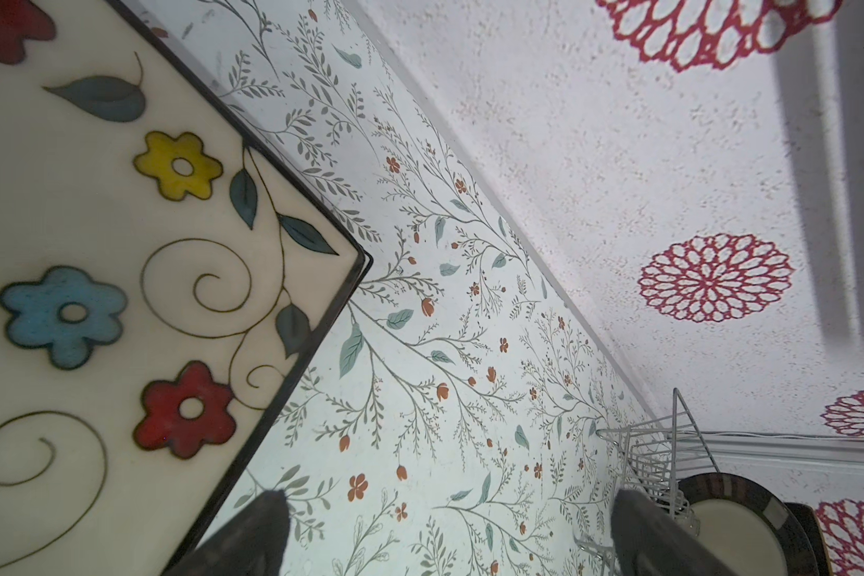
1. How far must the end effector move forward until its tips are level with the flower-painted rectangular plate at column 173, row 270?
101 millimeters or so.
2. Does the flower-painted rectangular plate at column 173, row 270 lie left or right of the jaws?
Left, as far as I can tell.
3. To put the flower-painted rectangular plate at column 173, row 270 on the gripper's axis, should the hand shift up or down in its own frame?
It's up in the gripper's frame.
